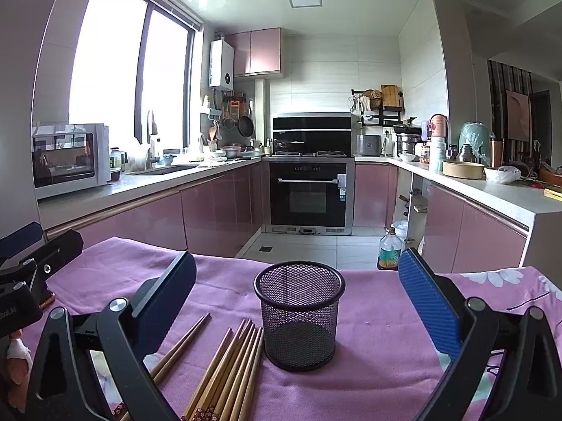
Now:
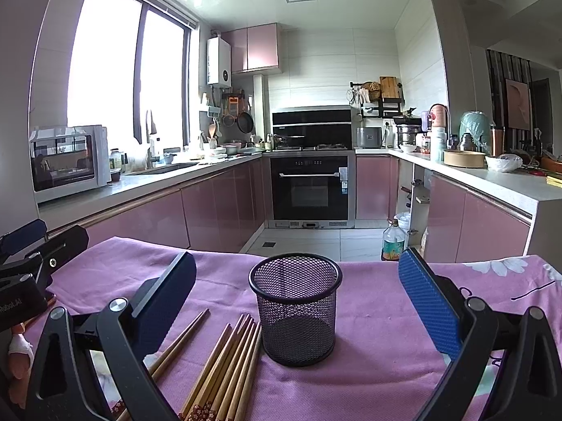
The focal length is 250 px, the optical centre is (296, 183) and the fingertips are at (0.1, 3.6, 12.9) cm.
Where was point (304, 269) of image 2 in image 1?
[307, 277]
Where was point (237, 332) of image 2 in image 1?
[239, 337]
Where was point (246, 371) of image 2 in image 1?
[249, 376]
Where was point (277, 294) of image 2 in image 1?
[279, 300]
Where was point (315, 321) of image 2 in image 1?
[316, 327]
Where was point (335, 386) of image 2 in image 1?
[336, 390]
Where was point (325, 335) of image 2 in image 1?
[327, 342]
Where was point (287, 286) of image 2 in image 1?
[289, 293]
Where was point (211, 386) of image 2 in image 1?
[213, 389]
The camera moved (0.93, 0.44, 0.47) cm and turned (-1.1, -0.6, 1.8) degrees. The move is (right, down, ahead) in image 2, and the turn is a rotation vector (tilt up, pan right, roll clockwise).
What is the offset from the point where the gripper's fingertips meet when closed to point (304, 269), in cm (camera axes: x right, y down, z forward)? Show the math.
In image 1: (307, 277)
Lens distortion: small
With the camera's turn undone = (307, 277) rotated by (1.1, 0.6, -1.8) degrees = (312, 271)
Shift in x = 312 - 304 = 8 px, too small to triangulate
Depth by eye ≈ 25.0 cm
Right of the camera ≈ 0.9 cm
Down from the camera ≈ 9.0 cm
Offset = (right, down, depth) - fingertips = (0.9, 9.0, 25.0) - (0.1, 3.6, 12.9) = (0.8, 5.4, 12.1) cm
Would the fingertips close on that exact spot? no
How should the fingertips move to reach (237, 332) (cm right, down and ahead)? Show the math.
In image 1: (239, 337)
Lens distortion: large, but it mostly cancels out here
With the camera's turn undone = (239, 337) rotated by (1.1, 0.6, -1.8) degrees = (247, 332)
Shift in x = 247 - 237 = 10 px
Pixels from centre = 247 - 296 = -49 px
Depth = (focal length * move right - pixels from centre * move ahead) / shift = (250 * 0.93 - (-49) * 0.47) / 10 = (232.5 - (-23.03)) / 10 = 255.53 / 10 = 25.6 cm
Right of the camera ≈ -7.0 cm
Down from the camera ≈ 18.0 cm
Offset = (right, down, depth) - fingertips = (-7.0, 18.0, 25.6) - (0.1, 3.6, 12.9) = (-7.1, 14.4, 12.7) cm
Would the fingertips close on that exact spot? no
